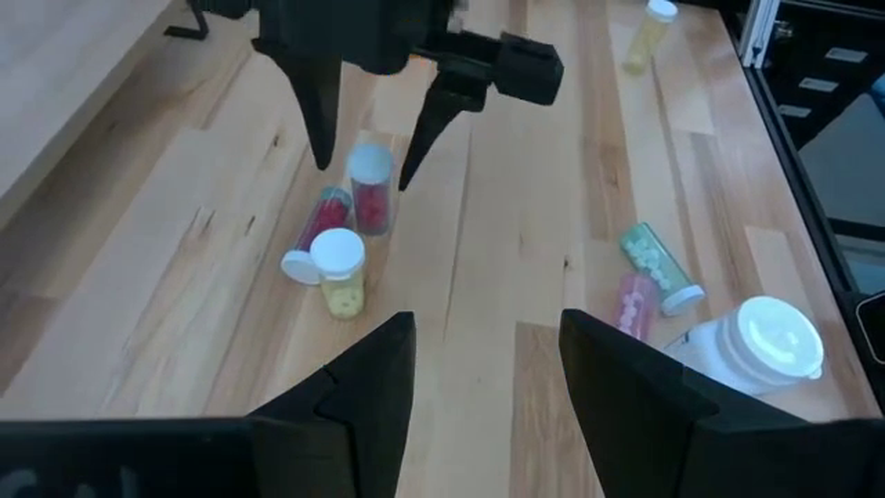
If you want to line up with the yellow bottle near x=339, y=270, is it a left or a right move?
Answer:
left
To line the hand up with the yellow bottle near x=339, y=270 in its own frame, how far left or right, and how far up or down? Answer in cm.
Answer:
6.3 cm to the left, 2.7 cm down
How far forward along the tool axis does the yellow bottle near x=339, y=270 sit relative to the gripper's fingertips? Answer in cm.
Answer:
~10.6 cm
